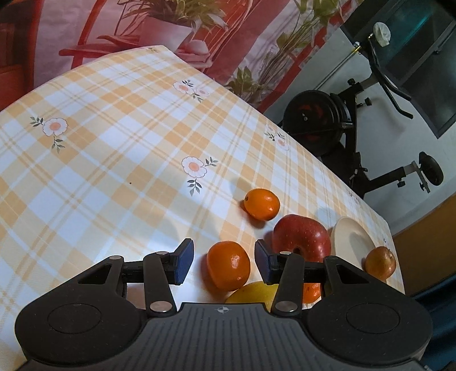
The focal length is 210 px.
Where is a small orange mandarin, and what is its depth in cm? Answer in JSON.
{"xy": [262, 204], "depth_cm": 22.6}
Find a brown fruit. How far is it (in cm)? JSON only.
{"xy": [380, 260], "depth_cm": 27.8}
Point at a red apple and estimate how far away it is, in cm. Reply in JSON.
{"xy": [296, 233], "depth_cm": 19.7}
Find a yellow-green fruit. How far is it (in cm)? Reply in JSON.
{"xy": [257, 291], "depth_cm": 14.1}
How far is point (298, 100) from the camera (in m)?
1.338
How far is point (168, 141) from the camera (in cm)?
24.0
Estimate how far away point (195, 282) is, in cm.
16.6
